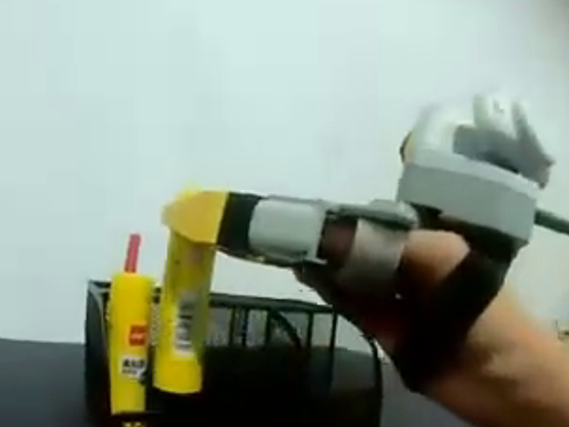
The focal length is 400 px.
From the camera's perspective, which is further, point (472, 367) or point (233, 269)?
point (233, 269)

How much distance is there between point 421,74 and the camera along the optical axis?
33.82 inches

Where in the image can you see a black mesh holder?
(276,362)

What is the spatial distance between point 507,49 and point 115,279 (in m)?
1.28

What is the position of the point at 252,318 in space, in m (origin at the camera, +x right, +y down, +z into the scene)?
(-0.029, 0.087, 0.334)

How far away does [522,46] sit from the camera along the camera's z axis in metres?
1.13

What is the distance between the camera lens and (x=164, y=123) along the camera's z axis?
579mm

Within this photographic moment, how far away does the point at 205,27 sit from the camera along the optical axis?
0.61 m

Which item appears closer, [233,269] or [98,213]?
[98,213]

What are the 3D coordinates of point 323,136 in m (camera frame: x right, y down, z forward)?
(0.066, -0.141, 0.723)

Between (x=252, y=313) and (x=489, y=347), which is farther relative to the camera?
(x=252, y=313)

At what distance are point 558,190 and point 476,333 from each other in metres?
1.41

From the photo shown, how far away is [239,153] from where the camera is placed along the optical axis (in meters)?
0.64

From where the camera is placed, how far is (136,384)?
220 mm

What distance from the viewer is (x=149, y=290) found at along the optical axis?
23.6 centimetres

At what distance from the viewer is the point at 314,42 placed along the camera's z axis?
71.7 centimetres

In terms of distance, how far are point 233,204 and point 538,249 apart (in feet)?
4.17

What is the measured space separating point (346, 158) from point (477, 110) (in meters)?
0.60
